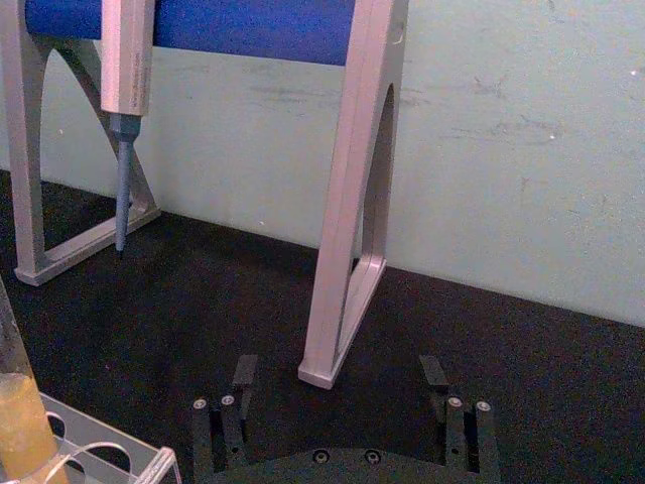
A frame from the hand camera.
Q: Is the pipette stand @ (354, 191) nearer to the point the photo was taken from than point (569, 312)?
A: Yes.
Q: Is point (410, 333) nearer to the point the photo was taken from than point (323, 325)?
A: No.
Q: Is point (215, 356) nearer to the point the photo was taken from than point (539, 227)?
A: Yes.
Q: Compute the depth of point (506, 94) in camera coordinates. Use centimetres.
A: 31.5 cm.
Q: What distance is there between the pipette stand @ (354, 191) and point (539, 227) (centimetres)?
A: 21.0 cm.
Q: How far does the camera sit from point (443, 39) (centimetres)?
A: 31.3 cm.
